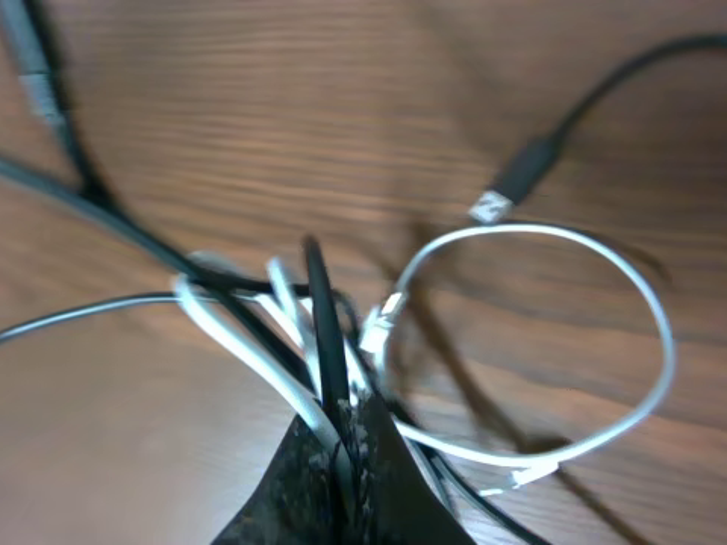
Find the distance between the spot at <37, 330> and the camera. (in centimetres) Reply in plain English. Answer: The distance between the lens and the spot at <37, 330> is 28.7cm.
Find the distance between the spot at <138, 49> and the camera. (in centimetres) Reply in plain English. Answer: The distance between the lens and the spot at <138, 49> is 27.7cm.
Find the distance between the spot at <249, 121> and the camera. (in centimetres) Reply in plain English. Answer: The distance between the lens and the spot at <249, 121> is 25.2cm.
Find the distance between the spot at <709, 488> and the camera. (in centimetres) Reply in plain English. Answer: The distance between the lens and the spot at <709, 488> is 18.6cm.
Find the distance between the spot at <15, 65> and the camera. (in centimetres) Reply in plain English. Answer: The distance between the lens and the spot at <15, 65> is 30.7cm.
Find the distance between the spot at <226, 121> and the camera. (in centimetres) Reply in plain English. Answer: The distance between the lens and the spot at <226, 121> is 25.6cm.
